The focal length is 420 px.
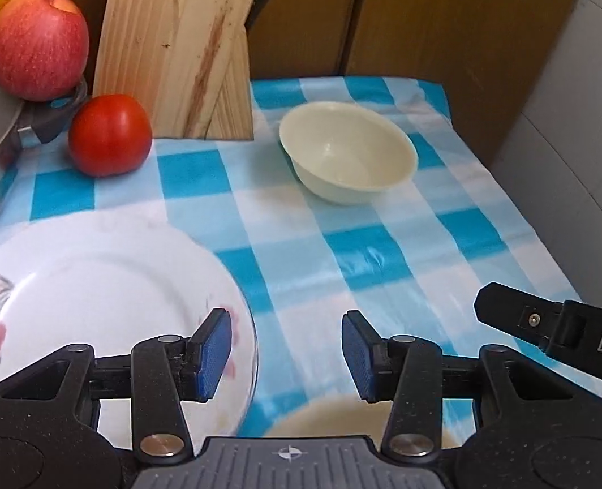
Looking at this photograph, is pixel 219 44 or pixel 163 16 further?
pixel 219 44

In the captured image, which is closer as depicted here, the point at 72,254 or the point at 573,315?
the point at 573,315

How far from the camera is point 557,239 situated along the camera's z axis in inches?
24.67

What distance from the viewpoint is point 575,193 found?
57.7 cm

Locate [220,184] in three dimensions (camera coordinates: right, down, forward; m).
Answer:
(-0.066, -0.049, 0.341)

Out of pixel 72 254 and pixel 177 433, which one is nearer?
pixel 177 433

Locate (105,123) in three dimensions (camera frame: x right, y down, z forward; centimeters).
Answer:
(-14.8, -9.0, 28.6)

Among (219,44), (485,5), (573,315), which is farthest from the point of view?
(485,5)

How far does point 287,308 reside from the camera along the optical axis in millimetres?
279

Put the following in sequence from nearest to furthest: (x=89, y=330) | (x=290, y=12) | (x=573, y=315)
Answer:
1. (x=573, y=315)
2. (x=89, y=330)
3. (x=290, y=12)

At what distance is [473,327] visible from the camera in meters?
0.294

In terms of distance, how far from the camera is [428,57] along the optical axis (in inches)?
19.33

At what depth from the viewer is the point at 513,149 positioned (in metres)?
0.689

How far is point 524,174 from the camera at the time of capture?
2.213ft

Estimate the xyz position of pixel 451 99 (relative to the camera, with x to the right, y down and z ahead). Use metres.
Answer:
(0.224, -0.210, 0.570)

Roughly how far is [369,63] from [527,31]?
26.7 cm

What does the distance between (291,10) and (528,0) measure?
34.3 cm

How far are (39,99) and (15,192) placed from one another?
0.095 meters

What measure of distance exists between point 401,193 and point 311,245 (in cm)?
11.2

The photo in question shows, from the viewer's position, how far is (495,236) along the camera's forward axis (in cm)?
36.2

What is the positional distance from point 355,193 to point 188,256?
0.460 ft

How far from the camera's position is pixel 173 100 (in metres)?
0.337
